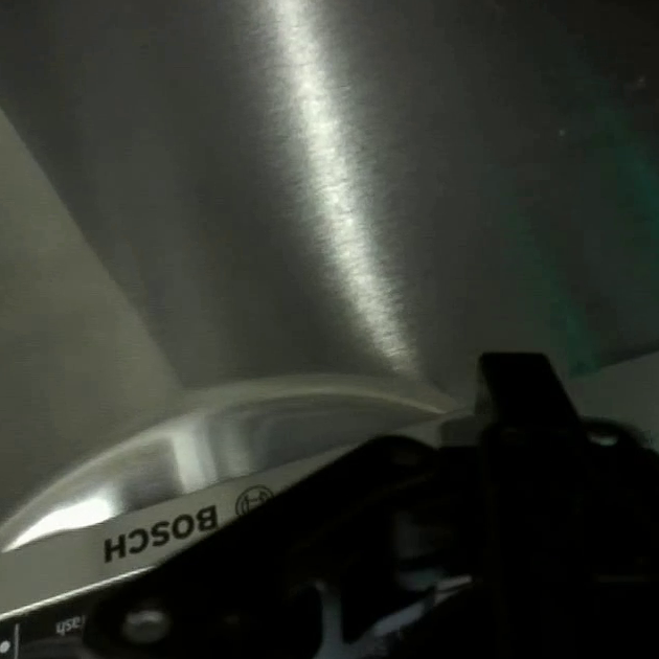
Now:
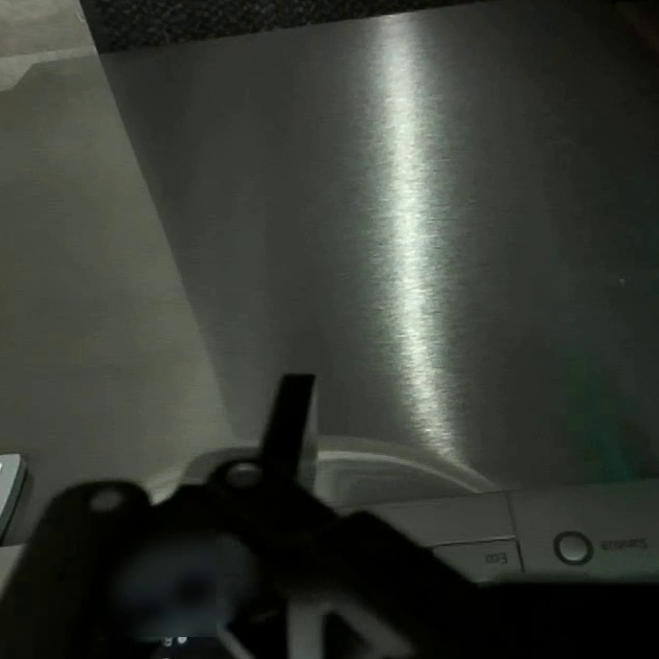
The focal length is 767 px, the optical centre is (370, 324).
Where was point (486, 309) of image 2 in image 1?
[412, 195]
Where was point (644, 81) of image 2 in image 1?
out of view
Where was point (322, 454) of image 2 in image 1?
[247, 403]
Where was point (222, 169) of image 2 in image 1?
[81, 93]
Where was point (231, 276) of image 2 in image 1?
[109, 214]
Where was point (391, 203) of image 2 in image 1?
[282, 95]
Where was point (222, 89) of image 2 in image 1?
[69, 3]
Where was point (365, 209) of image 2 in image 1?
[253, 108]
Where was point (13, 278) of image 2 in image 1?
out of view
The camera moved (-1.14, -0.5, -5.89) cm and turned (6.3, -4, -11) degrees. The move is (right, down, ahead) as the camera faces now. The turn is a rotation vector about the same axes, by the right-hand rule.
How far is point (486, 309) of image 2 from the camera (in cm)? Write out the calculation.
In image 1: (412, 195)
Lens distortion: small
Without the rotation = (412, 195) rotated by (-6.3, 4, 11) degrees = (481, 295)
Parallax in y = 295 - 309 = -14 px
Pixels from centre = 295 - 324 = -29 px
Depth = (focal length · move down - pixels from centre · move ahead) / parallax = (767 · (-0.5) - (-29) · (-5.89)) / (-14) = (-383.5 - 170.81) / (-14) = -554.31 / (-14) = 39.6 cm
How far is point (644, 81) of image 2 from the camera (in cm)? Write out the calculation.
In image 1: out of view, so can't triangulate
Depth by eye ≈ 60.1 cm
